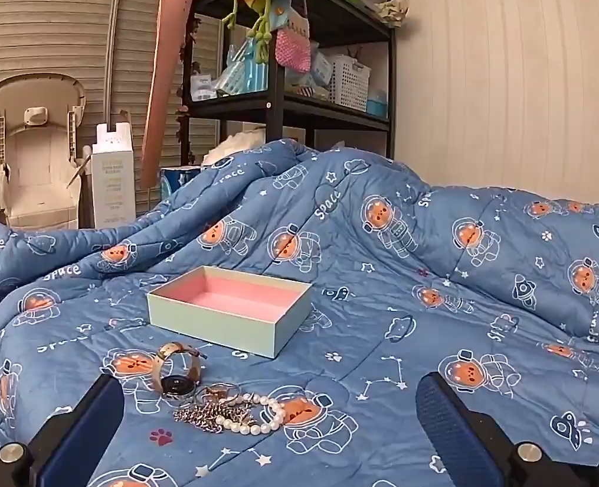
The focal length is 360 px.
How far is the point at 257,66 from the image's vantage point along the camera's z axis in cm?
106.2

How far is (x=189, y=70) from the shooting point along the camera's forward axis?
123.4 cm

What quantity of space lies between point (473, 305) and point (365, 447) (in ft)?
1.36

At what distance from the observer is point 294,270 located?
68.5cm

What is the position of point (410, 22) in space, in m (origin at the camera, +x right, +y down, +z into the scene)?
(0.539, -1.040, 1.424)

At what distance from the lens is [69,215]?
4.307 ft

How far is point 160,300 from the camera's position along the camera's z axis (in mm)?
471

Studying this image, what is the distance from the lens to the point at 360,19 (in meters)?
1.28

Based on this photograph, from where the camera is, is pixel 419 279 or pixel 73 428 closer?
pixel 73 428

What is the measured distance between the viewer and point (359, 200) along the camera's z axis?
72.2 centimetres

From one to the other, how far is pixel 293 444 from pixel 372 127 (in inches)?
55.71

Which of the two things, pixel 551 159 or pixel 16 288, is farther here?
pixel 551 159

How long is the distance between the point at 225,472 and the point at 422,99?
1.62 meters

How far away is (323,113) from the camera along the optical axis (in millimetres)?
1186

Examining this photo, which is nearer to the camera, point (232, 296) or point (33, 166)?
point (232, 296)

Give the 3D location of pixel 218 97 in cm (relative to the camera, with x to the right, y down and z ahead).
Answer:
(-26.8, -50.6, 116.1)

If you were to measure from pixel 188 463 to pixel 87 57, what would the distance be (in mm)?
1897
